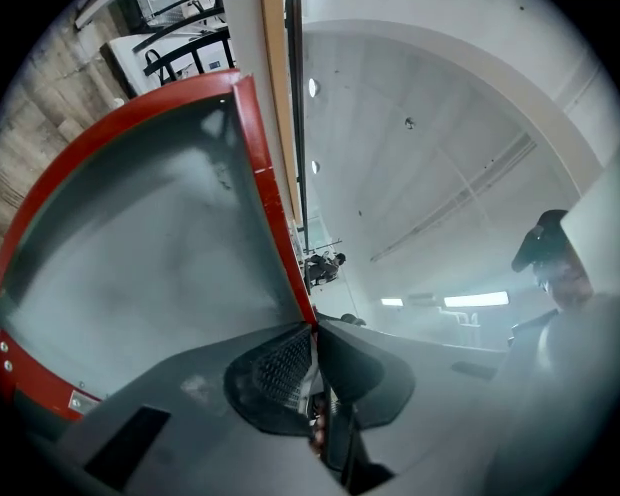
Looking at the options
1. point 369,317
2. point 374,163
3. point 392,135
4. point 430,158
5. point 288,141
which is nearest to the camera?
point 288,141

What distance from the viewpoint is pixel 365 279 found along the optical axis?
17.821 feet

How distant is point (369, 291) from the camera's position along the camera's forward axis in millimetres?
5337

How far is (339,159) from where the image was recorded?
5.474 m

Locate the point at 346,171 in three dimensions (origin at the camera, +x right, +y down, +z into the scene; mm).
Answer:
(1401, -2955, 5393)

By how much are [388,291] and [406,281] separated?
42.67 inches

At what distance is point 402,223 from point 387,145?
6.654 feet

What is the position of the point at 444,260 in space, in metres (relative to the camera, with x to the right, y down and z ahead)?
(2.674, 0.252, 2.427)

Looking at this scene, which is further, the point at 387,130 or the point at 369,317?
the point at 369,317

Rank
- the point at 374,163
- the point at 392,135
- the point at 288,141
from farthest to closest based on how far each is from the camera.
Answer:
the point at 374,163 → the point at 392,135 → the point at 288,141

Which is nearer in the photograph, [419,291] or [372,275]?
[419,291]

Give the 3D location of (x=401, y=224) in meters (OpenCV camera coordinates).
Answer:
(2.371, -0.611, 3.560)

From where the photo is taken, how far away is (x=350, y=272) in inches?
213.59

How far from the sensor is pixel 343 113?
13.383 ft

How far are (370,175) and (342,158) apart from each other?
1.783m

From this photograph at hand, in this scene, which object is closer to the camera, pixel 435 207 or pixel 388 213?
pixel 435 207

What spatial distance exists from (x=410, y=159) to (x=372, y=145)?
1.441 m

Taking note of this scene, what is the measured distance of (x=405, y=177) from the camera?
2.970m

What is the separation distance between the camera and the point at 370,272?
18.038ft

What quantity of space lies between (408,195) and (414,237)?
0.990m

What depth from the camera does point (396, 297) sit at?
425.8 cm

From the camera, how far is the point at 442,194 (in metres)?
2.183

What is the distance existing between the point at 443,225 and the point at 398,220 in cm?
137.1
